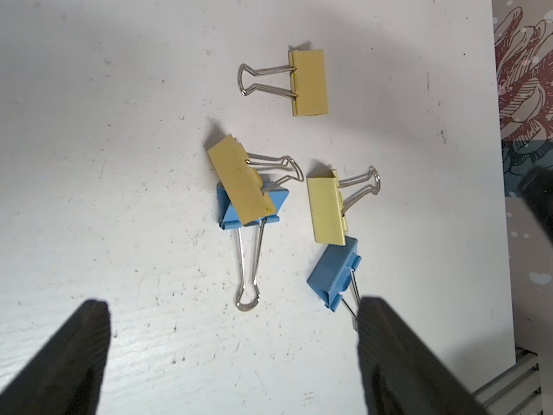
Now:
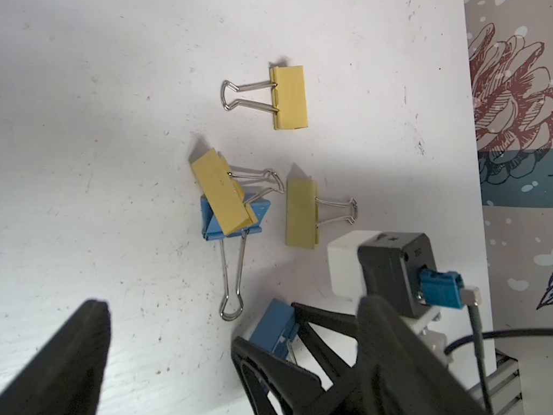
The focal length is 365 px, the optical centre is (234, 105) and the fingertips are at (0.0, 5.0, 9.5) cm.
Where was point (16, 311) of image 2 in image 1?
[29, 299]
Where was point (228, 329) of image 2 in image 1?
[245, 319]
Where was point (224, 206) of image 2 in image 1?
[241, 195]
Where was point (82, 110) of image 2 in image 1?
[95, 93]
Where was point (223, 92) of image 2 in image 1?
[240, 76]
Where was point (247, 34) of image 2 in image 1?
[265, 15]
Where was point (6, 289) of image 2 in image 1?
[18, 277]
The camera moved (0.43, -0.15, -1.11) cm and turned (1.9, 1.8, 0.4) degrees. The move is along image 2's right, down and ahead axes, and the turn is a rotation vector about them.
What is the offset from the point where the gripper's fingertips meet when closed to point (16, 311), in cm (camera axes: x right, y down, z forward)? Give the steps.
Match in image 1: (29, 299)
Lens distortion: small
With the camera's turn undone = (29, 299) rotated by (-1.9, -1.8, -0.4) degrees = (11, 320)
Disparity in y = 320 - 311 = 9 px, too small to triangulate
Depth: about 18.4 cm
Right of the camera: about -11.0 cm
Down from the camera: about 9.8 cm
Offset = (right, down, depth) - fingertips = (-11.0, 9.8, 18.4) - (0.0, 5.0, 9.5) = (-11.0, 4.8, 8.9) cm
Between the fingers? no
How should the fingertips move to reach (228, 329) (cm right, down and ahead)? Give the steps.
Match in image 1: (245, 319)
Lens distortion: small
With the camera's turn undone = (245, 319) rotated by (-1.9, -1.8, -0.4) degrees = (235, 335)
Disparity in x = 235 - 228 = 7 px, too small to triangulate
Depth: about 25.9 cm
Right of the camera: about -0.4 cm
Down from the camera: about 14.9 cm
Offset = (right, down, depth) - fingertips = (-0.4, 14.9, 25.9) - (0.0, 5.0, 9.5) = (-0.4, 9.9, 16.4) cm
Between the fingers? no
